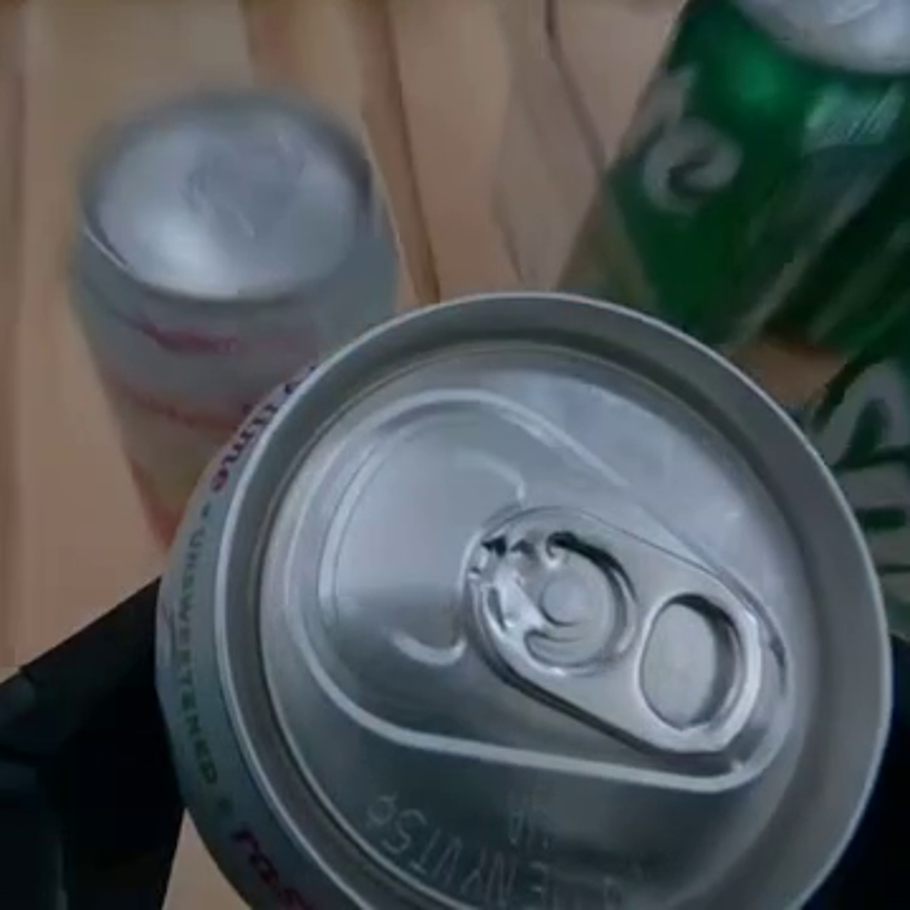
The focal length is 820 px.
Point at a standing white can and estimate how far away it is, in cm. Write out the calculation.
Location: (226, 228)
Opposite edges: (93, 347), (393, 241)
Size in the image = sqrt((393 - 93)**2 + (347 - 241)**2) = 318 px
Real size ~ 5.8 cm
Depth = focal length * real size / size in the image = 820 * 5.8 / 318 = 15.0 cm
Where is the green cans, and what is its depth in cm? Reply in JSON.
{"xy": [815, 127], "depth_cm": 18.2}
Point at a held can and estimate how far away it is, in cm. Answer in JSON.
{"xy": [524, 607], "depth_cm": 6.5}
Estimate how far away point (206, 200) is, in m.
0.145
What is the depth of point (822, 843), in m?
0.063
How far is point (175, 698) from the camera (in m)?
0.067
